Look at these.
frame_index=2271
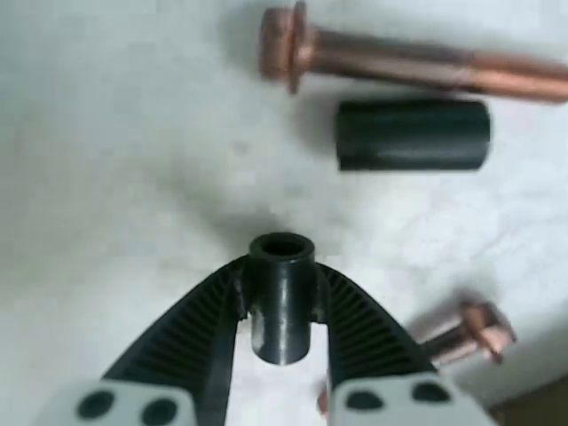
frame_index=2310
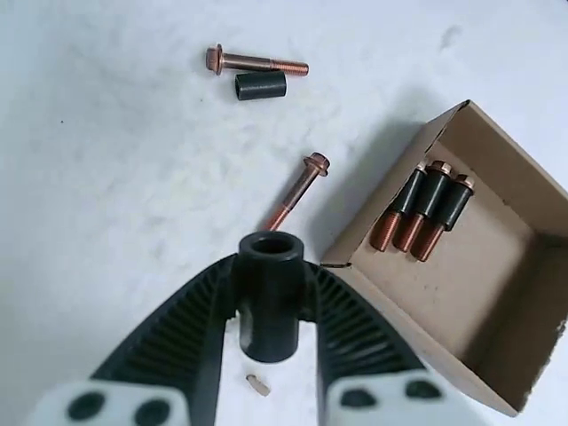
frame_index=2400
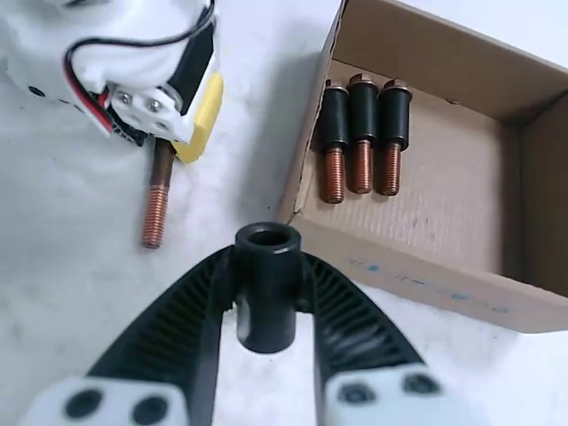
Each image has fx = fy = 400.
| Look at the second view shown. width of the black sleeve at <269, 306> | 2.2 cm |
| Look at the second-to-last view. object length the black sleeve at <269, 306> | 4.1 cm |
